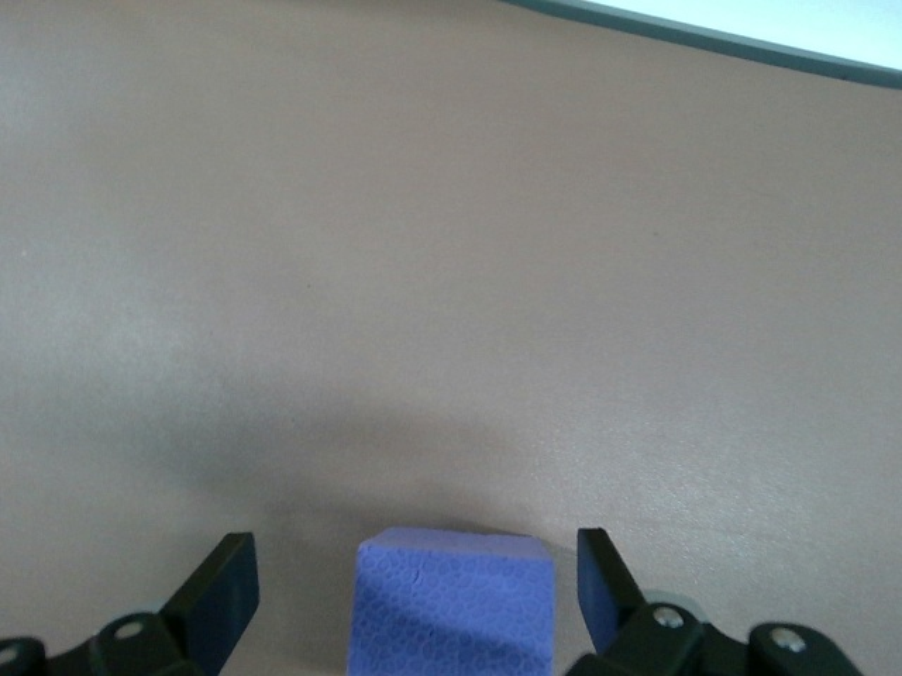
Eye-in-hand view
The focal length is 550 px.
sideways move to the purple block = Right by 9 mm
Cam view up-or-down from the tool axis for the purple block = Down
